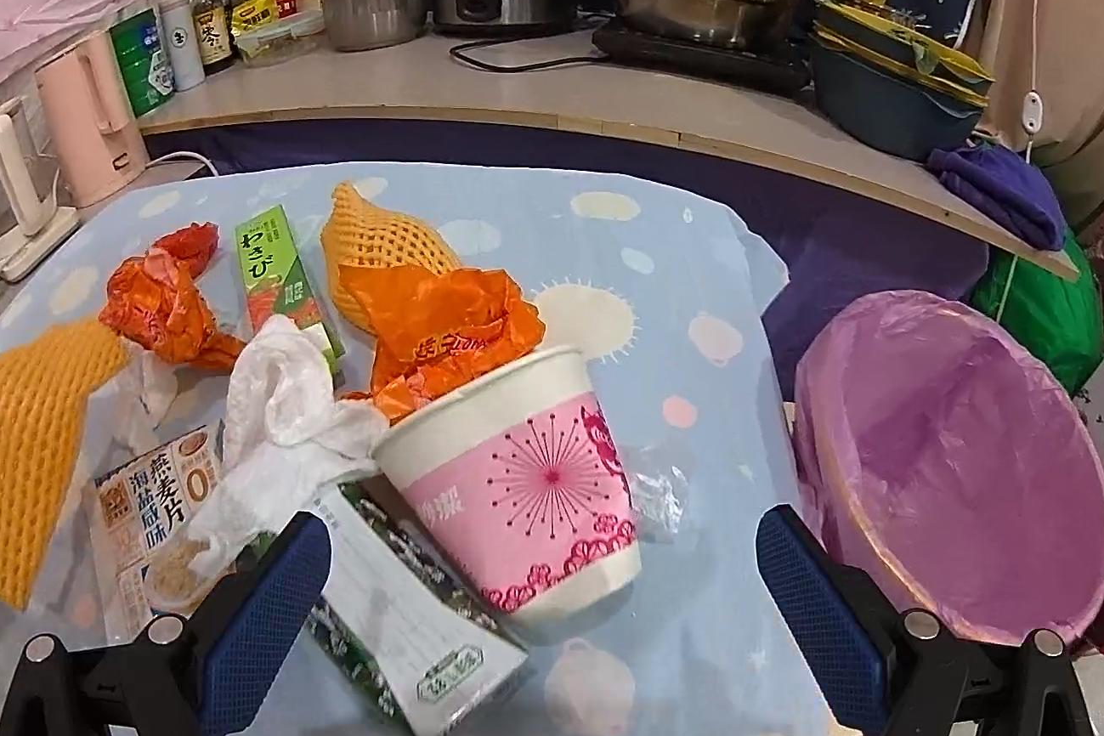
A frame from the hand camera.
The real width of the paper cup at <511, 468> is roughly 6.8 centimeters.
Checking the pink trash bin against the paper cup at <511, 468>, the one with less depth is the paper cup.
